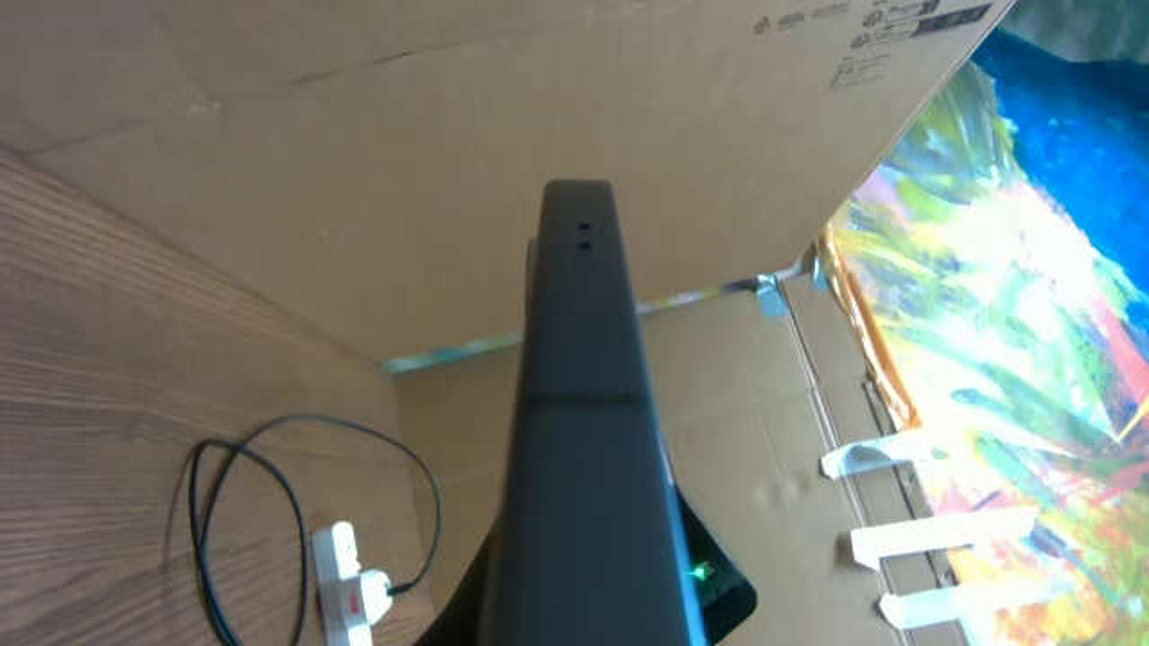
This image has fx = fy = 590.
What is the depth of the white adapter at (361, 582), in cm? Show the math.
Physical size ≈ 6.7 cm
Opposite edges: (320, 588), (387, 579)
Apparent size = √((387 - 320)² + (588 - 579)²) = 68 px
Depth = focal length × physical size / apparent size = 590 × 6.7 / 68 = 58.1 cm
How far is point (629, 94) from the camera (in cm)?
47.5
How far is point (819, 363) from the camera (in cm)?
105.3
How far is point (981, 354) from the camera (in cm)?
104.9
